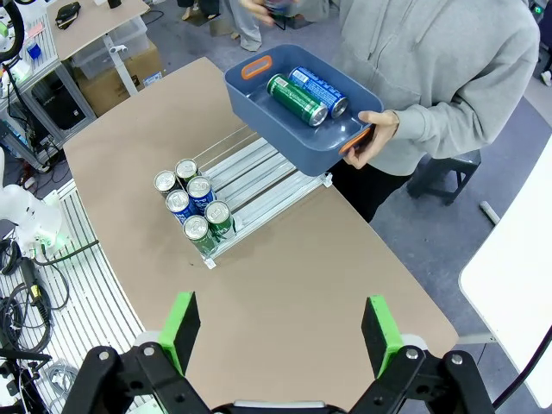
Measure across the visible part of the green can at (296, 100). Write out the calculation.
Real span ≈ 4.8 cm
Endpoints: (289, 110), (303, 91)
Span in the image = √((303 − 289)² + (110 − 91)²) = 24 px
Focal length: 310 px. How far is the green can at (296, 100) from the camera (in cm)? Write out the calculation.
Depth = focal length × real span ÷ span in the image = 310 × 4.8 ÷ 24 = 62.0 cm
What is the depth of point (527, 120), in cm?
206.5
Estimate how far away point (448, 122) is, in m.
0.532
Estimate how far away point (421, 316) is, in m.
0.675
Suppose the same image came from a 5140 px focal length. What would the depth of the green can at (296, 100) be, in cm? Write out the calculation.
Depth = focal length × real span ÷ span in the image = 5140 × 4.8 ÷ 24 = 1028.0 cm
